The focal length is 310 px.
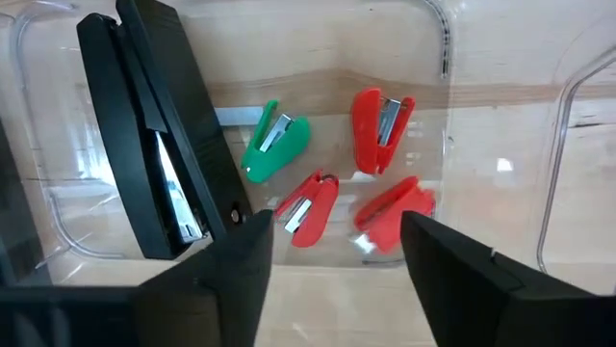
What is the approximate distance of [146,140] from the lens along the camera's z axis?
143 mm

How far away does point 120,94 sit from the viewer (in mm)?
136

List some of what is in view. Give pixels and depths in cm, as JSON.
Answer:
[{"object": "black stapler", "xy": [145, 145], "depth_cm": 14.3}, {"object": "green staple remover", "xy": [274, 145], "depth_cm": 14.9}]

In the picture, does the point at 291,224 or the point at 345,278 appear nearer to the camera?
the point at 291,224

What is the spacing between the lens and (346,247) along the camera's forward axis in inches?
7.13

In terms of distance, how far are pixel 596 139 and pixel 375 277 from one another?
0.133 m

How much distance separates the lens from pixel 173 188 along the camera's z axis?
0.151 m

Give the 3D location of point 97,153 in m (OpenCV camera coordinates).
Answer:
(-0.124, -0.013, 0.181)

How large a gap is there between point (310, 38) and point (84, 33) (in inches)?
3.88

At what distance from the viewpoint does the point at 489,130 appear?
0.156 meters

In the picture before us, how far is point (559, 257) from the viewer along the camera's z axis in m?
0.170

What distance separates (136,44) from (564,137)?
0.666 ft

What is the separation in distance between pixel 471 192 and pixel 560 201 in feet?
0.152

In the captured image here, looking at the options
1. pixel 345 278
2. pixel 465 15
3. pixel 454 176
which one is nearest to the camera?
pixel 465 15

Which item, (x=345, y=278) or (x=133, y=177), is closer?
(x=133, y=177)

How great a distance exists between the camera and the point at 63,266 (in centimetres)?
20.6

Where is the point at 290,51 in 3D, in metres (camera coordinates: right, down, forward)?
(-0.010, -0.062, 0.155)

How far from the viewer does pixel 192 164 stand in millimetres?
139
